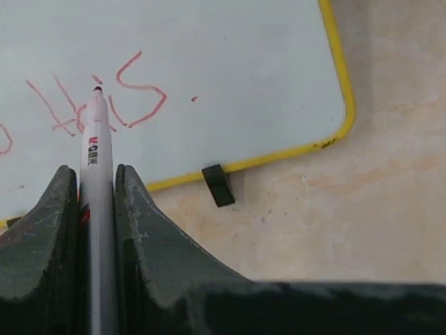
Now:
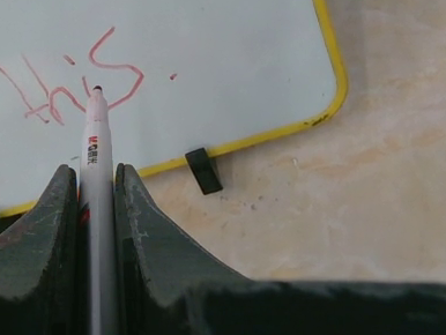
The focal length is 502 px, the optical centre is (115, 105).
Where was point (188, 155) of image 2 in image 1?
[205, 170]
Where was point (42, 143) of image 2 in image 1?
[67, 154]
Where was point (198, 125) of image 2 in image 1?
[214, 142]
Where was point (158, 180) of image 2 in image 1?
[174, 191]
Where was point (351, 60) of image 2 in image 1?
[359, 84]
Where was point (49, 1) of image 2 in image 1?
[80, 26]
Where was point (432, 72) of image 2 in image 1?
[434, 99]
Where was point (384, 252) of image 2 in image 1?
[383, 267]
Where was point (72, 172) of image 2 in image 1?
on the gripper
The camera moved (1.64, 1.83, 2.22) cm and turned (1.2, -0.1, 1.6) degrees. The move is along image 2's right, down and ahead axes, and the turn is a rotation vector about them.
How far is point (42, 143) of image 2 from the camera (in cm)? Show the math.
Match in image 1: (67, 154)
Lens distortion: small
Without the rotation = (67, 154) rotated by (-1.2, 0.1, -1.6) degrees = (69, 166)
Shift in x = 69 - 42 = 27 px
Pixels from centre = 69 - 115 = -46 px
Depth = (focal length × move right - pixels from centre × move ahead) / shift = (502 × 1.64 - (-46) × 2.22) / 27 = (823.28 - (-102.12)) / 27 = 925.4 / 27 = 34.3 cm
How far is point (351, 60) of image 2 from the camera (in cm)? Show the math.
Match in image 1: (359, 84)
Lens distortion: small
Without the rotation = (359, 84) rotated by (-1.2, 0.1, -1.6) degrees = (359, 88)
Shift in y = 88 - 60 = 28 px
Pixels from centre = 88 - 105 = -17 px
Depth = (focal length × move down - pixels from centre × move ahead) / shift = (502 × 1.83 - (-17) × 2.22) / 28 = (918.66 - (-37.74)) / 28 = 956.4 / 28 = 34.2 cm
